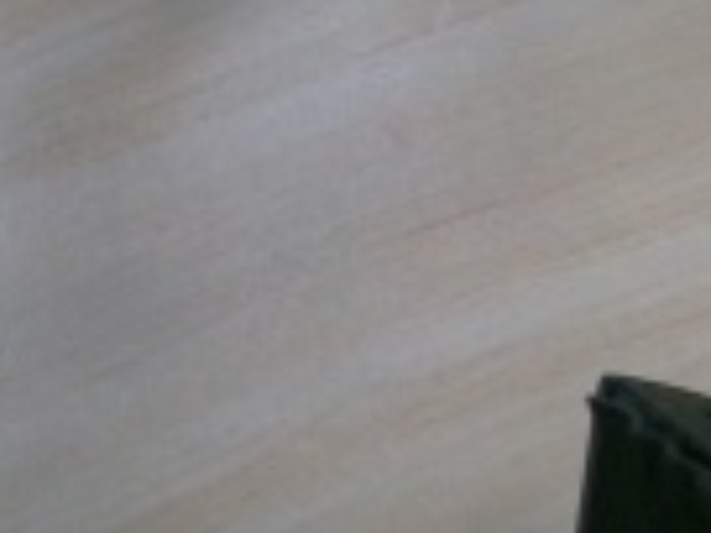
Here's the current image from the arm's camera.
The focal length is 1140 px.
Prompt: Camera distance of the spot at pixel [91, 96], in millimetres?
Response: 146 mm

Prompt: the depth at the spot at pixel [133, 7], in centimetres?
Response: 15.1 cm

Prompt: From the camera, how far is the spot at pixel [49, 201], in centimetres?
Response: 14.2 cm

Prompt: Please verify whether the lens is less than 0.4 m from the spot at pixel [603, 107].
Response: Yes

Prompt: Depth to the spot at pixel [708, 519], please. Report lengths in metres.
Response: 0.088 m

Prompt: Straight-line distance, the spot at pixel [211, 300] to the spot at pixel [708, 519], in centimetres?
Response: 7.4 cm

